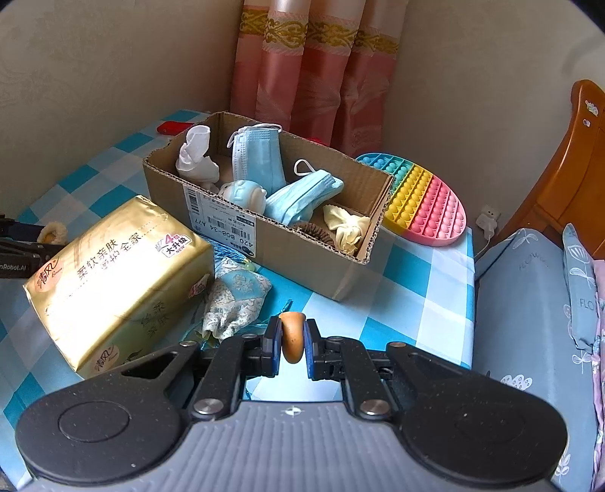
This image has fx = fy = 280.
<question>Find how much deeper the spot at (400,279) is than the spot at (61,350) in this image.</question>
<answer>16.9 cm</answer>
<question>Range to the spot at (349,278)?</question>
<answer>22.4 cm</answer>
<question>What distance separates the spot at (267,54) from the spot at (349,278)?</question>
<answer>42.3 cm</answer>
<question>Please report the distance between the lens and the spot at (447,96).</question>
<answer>75.0 cm</answer>
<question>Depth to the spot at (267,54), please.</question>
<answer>39.6 cm</answer>
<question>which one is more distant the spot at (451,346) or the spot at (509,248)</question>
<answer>the spot at (509,248)</answer>
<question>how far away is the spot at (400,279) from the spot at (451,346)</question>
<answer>9.2 cm</answer>
